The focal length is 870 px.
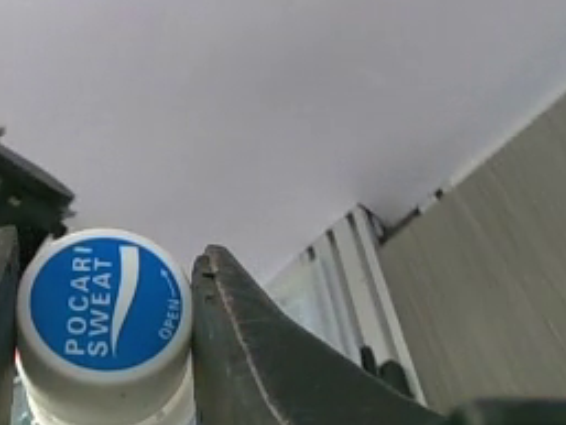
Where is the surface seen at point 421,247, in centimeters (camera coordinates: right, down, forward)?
(12.4, 3.1, 83.8)

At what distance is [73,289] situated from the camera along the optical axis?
139 millimetres

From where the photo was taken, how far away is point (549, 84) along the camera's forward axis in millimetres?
858

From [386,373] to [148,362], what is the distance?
0.651 meters

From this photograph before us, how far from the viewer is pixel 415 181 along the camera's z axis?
93.9 centimetres

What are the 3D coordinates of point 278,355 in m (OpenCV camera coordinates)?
(-0.001, 0.015, 0.094)

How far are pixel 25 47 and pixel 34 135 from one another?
3.95 inches

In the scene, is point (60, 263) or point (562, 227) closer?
point (60, 263)

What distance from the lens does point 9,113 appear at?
2.730ft

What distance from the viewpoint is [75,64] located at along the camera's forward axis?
81.0 centimetres

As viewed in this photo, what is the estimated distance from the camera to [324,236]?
0.960 meters

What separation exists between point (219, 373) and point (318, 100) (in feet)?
2.511

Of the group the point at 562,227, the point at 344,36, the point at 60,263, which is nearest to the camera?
the point at 60,263

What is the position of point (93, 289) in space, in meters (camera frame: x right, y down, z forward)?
(-0.031, 0.013, 0.140)

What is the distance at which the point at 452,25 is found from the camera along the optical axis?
83.1 centimetres

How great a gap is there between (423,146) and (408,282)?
159 millimetres

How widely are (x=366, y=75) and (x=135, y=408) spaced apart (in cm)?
73.8

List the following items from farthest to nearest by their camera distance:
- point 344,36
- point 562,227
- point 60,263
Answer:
1. point 344,36
2. point 562,227
3. point 60,263

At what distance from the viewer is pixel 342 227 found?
945mm

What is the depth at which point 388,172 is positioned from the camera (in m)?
0.928

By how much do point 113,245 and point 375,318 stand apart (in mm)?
700

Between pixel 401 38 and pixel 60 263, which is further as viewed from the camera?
pixel 401 38

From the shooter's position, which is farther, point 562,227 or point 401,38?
point 401,38
